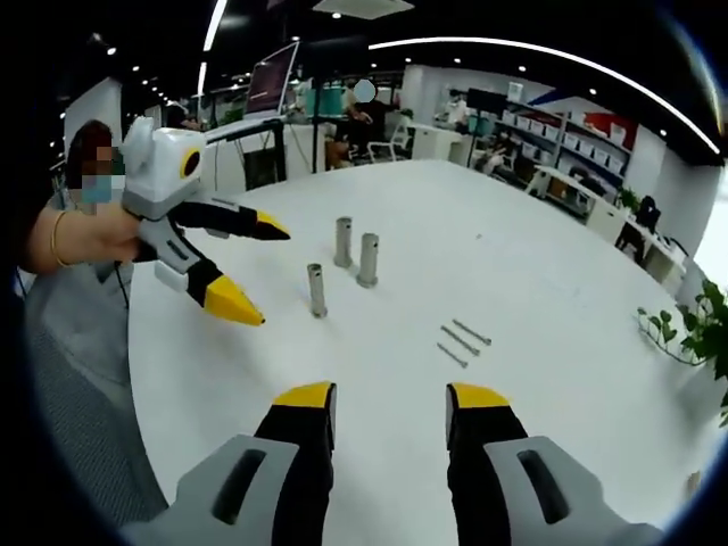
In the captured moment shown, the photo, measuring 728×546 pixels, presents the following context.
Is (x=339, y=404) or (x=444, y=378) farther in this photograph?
(x=444, y=378)

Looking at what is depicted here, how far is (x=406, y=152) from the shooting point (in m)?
3.326

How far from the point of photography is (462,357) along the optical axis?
22.4 centimetres

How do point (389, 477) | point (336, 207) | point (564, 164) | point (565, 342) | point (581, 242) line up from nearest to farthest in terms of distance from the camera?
point (389, 477) → point (565, 342) → point (336, 207) → point (581, 242) → point (564, 164)

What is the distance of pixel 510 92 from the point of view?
3.413 meters

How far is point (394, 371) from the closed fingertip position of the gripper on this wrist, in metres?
0.086

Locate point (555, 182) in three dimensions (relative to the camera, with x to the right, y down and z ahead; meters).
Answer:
(3.325, -1.802, 3.394)

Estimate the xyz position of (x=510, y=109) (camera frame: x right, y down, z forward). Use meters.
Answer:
(2.794, -3.601, 3.653)

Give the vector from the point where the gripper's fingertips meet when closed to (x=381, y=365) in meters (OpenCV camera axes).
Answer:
(-0.002, 0.019, 0.086)

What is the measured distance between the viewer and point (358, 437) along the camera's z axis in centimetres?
15.7

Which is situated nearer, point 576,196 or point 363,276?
point 363,276

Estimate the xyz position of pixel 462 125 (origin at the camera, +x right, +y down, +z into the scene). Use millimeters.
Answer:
(1500, -2759, 3553)

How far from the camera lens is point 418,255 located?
355mm

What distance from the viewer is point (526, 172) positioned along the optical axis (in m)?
3.797

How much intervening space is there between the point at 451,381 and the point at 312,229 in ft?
1.020

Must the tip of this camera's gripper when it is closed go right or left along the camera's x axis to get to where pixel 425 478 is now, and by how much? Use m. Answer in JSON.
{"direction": "right", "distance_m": 0.031}

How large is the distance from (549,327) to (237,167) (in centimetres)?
213.3

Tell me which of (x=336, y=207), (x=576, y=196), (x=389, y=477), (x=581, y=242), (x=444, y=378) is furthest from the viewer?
(x=576, y=196)

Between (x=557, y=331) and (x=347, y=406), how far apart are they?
11.13 inches

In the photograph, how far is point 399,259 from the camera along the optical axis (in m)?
0.341

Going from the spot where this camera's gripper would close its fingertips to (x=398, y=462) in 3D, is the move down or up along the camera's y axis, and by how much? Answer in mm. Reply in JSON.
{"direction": "down", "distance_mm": 78}

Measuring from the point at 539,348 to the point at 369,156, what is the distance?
228.6 cm

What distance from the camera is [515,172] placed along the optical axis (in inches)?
148.49

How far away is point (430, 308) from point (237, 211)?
238mm

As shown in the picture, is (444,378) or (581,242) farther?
(581,242)

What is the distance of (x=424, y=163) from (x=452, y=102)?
4361mm

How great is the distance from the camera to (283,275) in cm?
29.1
